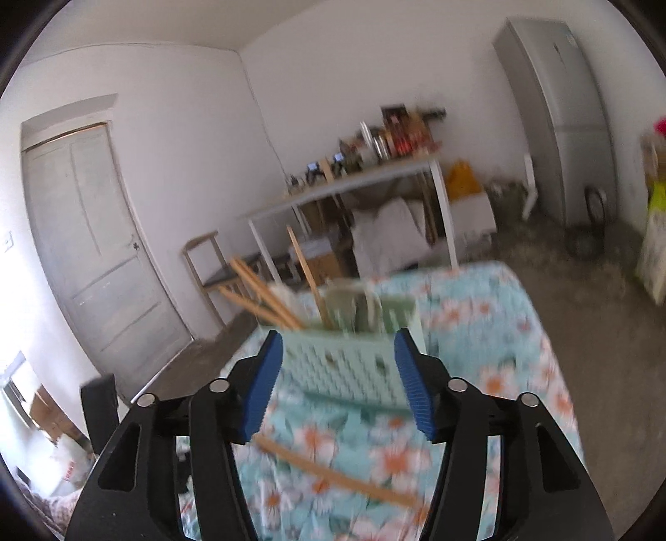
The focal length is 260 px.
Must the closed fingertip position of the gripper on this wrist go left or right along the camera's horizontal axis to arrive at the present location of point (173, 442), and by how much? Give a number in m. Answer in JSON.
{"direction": "left", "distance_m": 0.057}

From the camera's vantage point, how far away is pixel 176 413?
0.06 meters

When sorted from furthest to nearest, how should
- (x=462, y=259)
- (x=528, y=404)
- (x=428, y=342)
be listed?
(x=462, y=259) → (x=428, y=342) → (x=528, y=404)

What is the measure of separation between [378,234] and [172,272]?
1.48 m

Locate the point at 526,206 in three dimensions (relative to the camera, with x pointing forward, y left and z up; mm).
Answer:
(1676, -1550, 567)

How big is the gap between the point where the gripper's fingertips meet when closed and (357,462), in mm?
195

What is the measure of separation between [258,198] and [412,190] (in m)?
1.43

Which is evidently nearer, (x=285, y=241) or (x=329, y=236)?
(x=329, y=236)

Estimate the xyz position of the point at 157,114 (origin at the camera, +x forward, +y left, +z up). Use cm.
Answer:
(137.1, 148.9, 130.0)

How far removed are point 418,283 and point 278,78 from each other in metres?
2.77

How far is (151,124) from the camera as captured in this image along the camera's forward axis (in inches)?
52.95

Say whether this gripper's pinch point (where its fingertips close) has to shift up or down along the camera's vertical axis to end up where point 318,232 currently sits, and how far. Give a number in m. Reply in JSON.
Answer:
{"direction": "up", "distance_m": 0.321}

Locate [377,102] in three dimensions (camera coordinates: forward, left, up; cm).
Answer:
(191.1, -32.8, 153.7)

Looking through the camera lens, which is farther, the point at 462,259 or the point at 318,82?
the point at 318,82

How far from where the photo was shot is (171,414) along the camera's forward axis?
62mm

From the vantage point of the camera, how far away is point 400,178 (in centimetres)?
193.1

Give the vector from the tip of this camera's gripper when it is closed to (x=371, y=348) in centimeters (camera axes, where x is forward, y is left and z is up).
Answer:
(9.9, -2.7, -3.2)

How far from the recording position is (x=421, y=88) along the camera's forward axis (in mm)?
1708

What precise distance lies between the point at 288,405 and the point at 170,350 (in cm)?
178.9

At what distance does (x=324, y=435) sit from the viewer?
0.27 m

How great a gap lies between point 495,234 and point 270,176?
7.253 ft

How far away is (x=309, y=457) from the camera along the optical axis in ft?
0.80

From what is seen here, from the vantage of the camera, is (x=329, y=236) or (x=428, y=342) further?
(x=329, y=236)

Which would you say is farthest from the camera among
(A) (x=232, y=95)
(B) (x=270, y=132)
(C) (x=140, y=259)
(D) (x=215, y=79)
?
(B) (x=270, y=132)

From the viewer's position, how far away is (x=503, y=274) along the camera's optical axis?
429 millimetres

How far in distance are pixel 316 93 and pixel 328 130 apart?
0.43 meters

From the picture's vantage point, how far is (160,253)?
148.8cm
